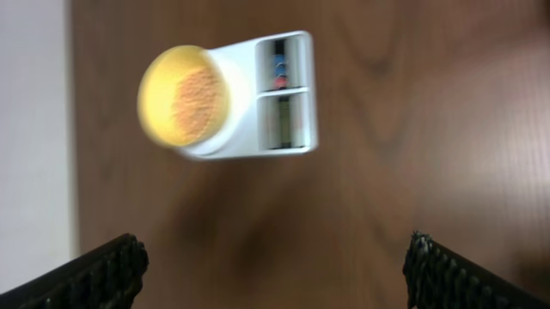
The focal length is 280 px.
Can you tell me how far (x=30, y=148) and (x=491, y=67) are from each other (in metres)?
0.676

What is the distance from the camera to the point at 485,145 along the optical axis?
0.272 m

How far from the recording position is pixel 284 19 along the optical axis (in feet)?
1.221

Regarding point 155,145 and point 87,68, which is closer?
point 155,145

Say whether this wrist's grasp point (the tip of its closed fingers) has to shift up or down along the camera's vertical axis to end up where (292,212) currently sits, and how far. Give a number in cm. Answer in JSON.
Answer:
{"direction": "down", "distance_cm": 3.7}

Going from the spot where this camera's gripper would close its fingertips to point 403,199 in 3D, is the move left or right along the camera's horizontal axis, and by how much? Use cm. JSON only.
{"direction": "right", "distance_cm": 13.6}

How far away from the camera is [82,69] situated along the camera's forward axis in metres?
0.544

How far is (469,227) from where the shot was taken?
0.895ft

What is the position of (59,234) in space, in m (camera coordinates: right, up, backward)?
(-0.390, -0.143, -0.494)

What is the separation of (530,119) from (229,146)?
0.319 m

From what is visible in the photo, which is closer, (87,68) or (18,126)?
(18,126)

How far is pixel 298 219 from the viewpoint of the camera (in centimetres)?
34.1

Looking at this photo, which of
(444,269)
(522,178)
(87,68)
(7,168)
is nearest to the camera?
(444,269)

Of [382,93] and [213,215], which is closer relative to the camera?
[382,93]

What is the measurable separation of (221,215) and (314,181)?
0.460 ft

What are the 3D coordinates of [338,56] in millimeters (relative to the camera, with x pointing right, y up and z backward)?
(74, 120, -338)

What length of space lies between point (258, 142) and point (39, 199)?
41.7cm

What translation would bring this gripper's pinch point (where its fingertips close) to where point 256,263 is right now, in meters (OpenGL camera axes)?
(-0.026, -0.106, -0.265)

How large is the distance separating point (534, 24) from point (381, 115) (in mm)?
158

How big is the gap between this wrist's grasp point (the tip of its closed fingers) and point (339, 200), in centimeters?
24.1

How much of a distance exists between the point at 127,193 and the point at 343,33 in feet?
1.359

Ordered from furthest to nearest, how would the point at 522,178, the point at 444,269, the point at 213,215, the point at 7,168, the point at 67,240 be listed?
1. the point at 67,240
2. the point at 7,168
3. the point at 213,215
4. the point at 522,178
5. the point at 444,269

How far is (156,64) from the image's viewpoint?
0.340m

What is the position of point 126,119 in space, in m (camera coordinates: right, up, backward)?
(-0.260, 0.061, -0.480)

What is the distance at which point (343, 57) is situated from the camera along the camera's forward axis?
13.21 inches

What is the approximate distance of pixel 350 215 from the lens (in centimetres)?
31.9

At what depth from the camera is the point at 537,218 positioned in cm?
25.3
